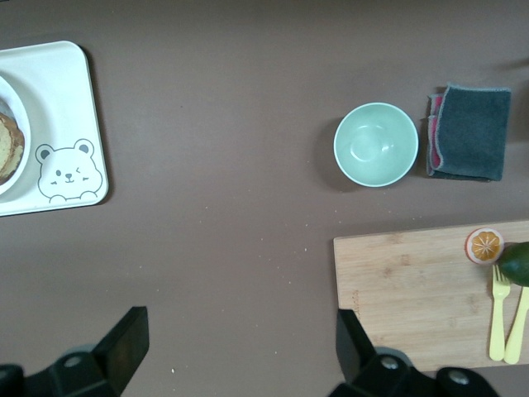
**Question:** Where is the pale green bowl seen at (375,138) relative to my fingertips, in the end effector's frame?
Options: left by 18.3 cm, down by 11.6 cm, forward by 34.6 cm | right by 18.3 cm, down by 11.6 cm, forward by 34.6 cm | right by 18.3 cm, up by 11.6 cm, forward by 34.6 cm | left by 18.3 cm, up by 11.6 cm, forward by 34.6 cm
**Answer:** right by 18.3 cm, up by 11.6 cm, forward by 34.6 cm

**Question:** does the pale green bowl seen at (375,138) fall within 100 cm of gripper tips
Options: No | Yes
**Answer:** Yes

